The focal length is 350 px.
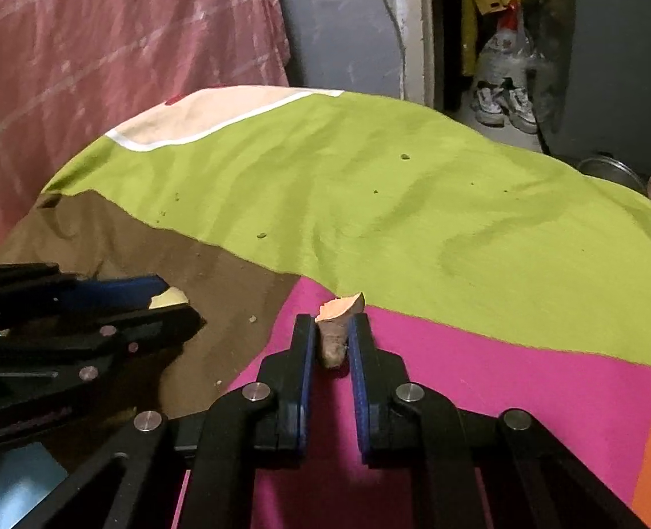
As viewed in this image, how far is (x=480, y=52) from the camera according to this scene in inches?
46.64

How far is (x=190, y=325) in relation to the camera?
154 millimetres

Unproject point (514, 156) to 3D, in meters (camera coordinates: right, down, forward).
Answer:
(0.126, -0.069, 0.201)

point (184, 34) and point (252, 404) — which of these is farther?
point (184, 34)

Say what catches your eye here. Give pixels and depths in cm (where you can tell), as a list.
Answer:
- yellow scrap [170, 296]
- pink draped cloth [100, 41]: 26.5 cm

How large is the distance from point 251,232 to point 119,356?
4.10 inches

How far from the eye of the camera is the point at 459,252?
0.156 meters

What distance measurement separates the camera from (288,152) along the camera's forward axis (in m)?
0.242

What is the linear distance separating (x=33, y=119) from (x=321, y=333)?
354 mm

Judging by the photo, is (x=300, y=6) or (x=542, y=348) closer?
(x=542, y=348)

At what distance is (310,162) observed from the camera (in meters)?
0.230

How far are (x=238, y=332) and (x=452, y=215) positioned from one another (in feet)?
0.397

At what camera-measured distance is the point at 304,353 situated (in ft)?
0.317

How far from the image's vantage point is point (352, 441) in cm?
11.2

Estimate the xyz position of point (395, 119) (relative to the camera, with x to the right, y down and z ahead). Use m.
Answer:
(0.055, -0.113, 0.255)

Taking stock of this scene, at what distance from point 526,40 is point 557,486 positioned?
1.561 metres

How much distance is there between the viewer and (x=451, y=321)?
13.6 cm

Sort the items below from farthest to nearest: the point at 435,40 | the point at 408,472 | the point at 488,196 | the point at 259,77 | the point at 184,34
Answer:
1. the point at 435,40
2. the point at 259,77
3. the point at 184,34
4. the point at 488,196
5. the point at 408,472
